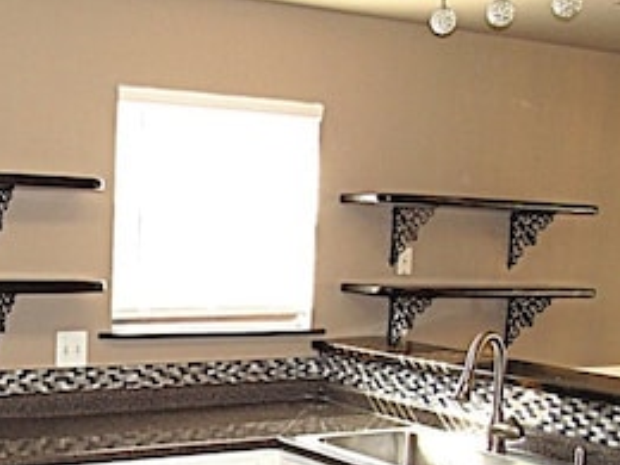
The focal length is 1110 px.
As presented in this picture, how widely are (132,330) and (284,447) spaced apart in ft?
2.40

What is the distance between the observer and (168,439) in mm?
3311

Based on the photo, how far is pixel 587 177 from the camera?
16.9 ft

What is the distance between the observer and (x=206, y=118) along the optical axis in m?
4.01

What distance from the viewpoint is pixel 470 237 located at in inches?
187

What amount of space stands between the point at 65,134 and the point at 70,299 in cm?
55

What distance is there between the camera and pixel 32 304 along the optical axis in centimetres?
358

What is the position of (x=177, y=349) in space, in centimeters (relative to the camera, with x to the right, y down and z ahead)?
(-47, 41, 392)

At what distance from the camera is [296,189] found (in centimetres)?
425

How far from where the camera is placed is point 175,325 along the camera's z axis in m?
3.93

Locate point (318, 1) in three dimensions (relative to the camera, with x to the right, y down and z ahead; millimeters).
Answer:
(18, -817, 4112)

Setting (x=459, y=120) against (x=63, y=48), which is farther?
(x=459, y=120)

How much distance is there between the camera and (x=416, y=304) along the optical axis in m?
4.47

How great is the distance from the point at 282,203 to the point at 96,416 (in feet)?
3.59

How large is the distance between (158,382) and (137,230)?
543mm

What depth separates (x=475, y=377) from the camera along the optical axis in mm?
3606

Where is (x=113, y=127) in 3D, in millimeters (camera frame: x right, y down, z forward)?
(-666, -357, 3762)

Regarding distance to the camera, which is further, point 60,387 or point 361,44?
point 361,44

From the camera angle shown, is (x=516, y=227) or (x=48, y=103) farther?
(x=516, y=227)

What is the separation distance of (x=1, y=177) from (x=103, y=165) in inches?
18.4

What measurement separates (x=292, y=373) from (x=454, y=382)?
0.70 meters
